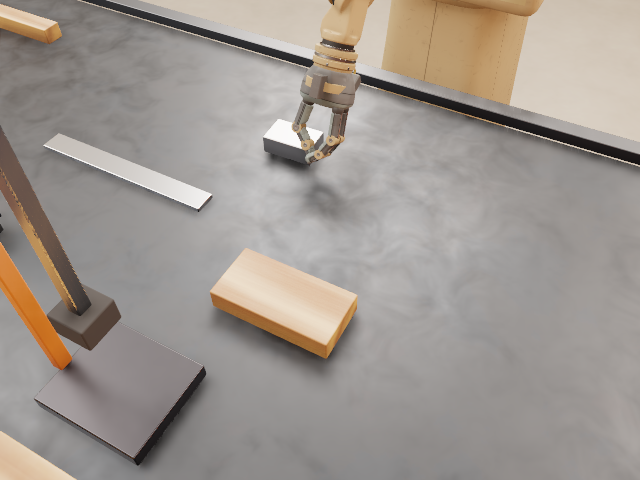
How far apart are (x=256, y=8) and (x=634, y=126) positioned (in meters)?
1.775

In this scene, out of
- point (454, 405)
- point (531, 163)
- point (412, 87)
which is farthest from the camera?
point (412, 87)

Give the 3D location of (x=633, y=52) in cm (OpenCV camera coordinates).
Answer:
(136.2, -81.4, 264.7)

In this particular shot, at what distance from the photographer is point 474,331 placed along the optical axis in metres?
0.722

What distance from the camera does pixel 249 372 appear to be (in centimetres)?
69.1

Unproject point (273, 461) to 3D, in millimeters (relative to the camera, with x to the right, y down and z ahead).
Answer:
(-48, 226, 623)

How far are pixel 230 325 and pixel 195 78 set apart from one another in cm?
53.3

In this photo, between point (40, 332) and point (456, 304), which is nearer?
point (40, 332)

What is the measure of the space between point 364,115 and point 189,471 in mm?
618

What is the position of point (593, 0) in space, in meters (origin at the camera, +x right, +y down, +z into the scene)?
(1.326, -1.161, 2.954)

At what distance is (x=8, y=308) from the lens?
756 mm

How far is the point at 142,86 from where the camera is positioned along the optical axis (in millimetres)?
1067

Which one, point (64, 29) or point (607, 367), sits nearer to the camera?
point (607, 367)

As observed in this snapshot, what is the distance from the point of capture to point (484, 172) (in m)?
0.906

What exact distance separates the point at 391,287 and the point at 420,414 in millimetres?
171

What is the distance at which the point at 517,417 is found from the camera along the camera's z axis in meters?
0.650

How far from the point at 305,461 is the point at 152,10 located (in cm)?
94.8

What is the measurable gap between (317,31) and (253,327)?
233.3 cm

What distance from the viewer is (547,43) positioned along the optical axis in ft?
8.879

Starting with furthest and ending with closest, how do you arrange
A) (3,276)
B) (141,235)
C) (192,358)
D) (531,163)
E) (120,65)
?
(120,65), (531,163), (141,235), (192,358), (3,276)

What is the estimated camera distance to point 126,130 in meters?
0.986

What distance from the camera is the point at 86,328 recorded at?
21.43 inches

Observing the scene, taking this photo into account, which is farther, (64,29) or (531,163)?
(64,29)
